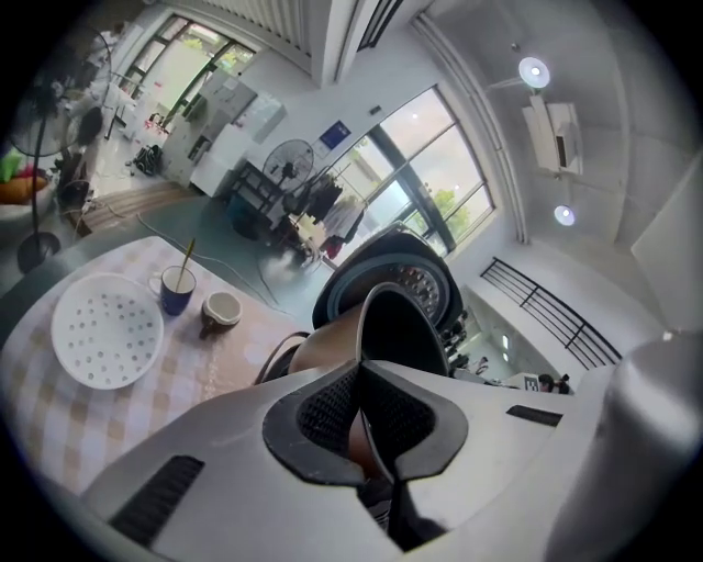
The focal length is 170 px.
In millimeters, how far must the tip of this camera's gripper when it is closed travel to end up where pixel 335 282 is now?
159

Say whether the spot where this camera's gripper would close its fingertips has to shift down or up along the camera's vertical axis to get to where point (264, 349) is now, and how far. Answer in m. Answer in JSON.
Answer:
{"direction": "down", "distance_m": 0.139}

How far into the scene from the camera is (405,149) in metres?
2.72

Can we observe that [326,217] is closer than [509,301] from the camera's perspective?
Yes

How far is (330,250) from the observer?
10.034ft

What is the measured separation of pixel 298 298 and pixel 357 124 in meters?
2.89

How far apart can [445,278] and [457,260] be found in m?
4.58

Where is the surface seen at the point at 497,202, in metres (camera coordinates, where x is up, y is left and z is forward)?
(2.124, -3.823, 3.547)

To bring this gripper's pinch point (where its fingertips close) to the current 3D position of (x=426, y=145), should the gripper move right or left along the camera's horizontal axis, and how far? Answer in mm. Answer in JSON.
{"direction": "right", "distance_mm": 1401}

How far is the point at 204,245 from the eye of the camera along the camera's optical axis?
127.5cm

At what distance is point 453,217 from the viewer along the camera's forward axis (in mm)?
3752

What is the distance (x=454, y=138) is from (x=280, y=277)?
4.43 m

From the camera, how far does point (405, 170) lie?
9.637ft

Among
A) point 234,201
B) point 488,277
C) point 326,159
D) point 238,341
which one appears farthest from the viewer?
point 488,277

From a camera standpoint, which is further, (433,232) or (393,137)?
(433,232)

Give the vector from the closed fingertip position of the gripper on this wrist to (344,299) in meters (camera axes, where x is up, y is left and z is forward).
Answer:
(0.021, 0.030, 0.169)

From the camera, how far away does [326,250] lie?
3.11 metres

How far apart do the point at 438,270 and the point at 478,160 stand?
489.4cm

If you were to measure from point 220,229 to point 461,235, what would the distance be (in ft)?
16.98

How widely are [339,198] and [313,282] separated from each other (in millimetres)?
1531

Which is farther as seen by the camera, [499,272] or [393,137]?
[499,272]

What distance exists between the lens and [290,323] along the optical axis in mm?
573

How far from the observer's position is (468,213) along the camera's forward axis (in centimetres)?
378.5

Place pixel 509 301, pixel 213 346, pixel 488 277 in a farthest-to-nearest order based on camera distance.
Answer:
pixel 488 277, pixel 509 301, pixel 213 346

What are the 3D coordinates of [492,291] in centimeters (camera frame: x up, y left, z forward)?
(-32.5, -373.2, 388.0)

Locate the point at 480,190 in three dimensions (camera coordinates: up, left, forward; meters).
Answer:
(2.354, -3.231, 3.494)

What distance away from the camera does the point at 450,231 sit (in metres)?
3.95
